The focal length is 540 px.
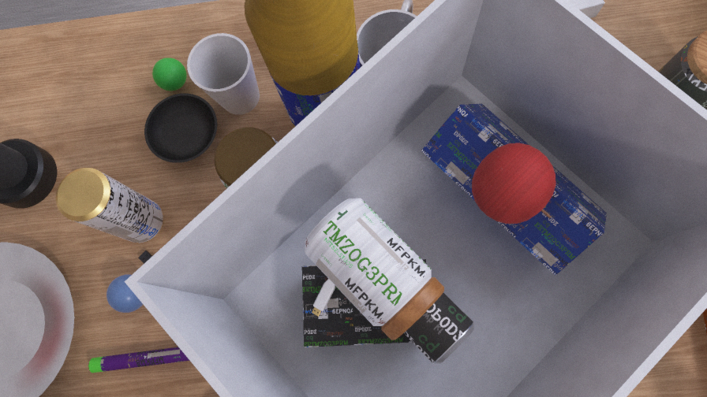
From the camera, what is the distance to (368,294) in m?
0.425

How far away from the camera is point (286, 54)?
0.425 m

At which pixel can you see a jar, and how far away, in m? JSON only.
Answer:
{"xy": [372, 267], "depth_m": 0.424}

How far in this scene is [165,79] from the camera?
0.644 m

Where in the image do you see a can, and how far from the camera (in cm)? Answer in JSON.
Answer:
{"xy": [108, 205], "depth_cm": 51.3}

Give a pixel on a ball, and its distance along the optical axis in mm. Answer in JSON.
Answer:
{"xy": [169, 74], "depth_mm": 643}

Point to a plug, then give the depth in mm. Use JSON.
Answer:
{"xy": [323, 297], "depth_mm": 527}

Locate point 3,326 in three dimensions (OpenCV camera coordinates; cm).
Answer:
(-39.9, 14.6, 61.4)

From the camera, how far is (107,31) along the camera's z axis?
2.312ft

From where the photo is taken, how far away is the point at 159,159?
25.85 inches

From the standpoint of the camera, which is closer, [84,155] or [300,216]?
[300,216]

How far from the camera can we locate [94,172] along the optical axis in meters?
0.514

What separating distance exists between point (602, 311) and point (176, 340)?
40.2cm

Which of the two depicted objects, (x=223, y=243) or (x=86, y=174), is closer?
(x=223, y=243)

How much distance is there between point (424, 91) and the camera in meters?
0.591

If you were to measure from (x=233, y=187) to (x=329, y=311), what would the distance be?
0.185m

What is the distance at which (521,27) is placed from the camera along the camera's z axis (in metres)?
0.492

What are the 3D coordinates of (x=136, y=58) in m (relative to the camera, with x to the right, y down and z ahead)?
(-0.278, -0.180, 0.692)

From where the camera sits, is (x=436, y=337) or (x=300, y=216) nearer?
(x=436, y=337)

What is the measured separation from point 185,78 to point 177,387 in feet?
1.186

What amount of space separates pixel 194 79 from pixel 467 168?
305mm
